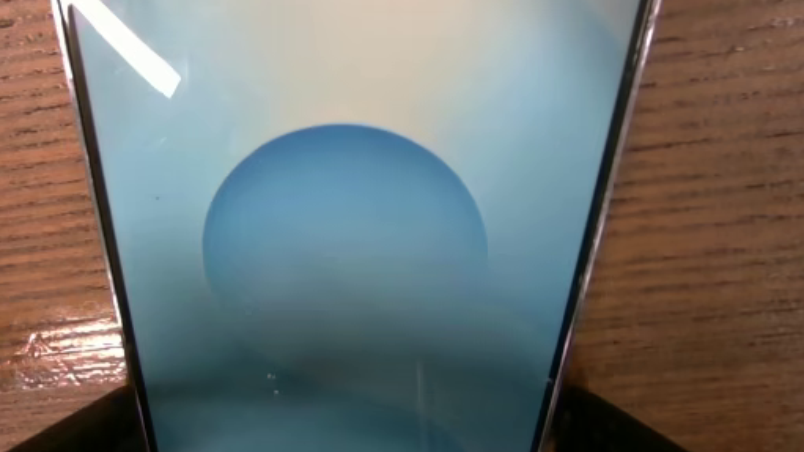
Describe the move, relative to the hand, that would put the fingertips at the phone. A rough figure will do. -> The phone is 0 mm to the left, 57 mm up and 0 mm back.
